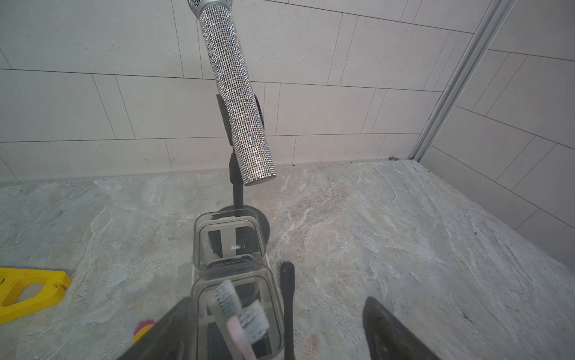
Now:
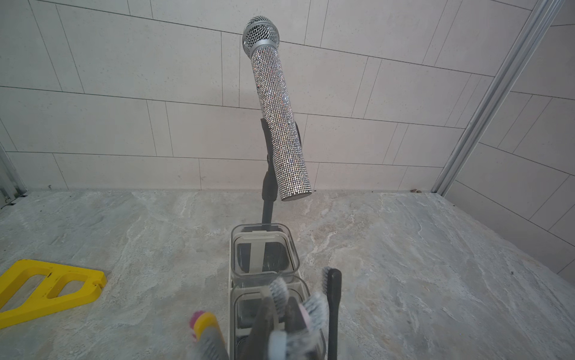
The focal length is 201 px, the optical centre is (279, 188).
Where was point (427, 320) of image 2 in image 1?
[396, 285]
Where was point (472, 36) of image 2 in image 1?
out of view
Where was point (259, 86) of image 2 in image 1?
[211, 56]
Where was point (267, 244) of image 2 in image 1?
[237, 229]
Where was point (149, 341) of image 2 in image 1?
[121, 336]
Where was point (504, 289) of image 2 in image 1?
[467, 249]
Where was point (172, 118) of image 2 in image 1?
[126, 95]
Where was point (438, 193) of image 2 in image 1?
[415, 159]
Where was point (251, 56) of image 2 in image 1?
[198, 17]
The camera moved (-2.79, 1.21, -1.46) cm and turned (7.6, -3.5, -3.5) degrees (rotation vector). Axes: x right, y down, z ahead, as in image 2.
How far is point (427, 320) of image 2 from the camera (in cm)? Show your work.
Same point in image 1: (396, 285)
Lens distortion: small, but non-square pixels can throw off triangulation
Estimated depth ≈ 29.9 cm
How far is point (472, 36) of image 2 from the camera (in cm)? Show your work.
Same point in image 1: out of view, so can't triangulate
Estimated depth ≈ 47.2 cm
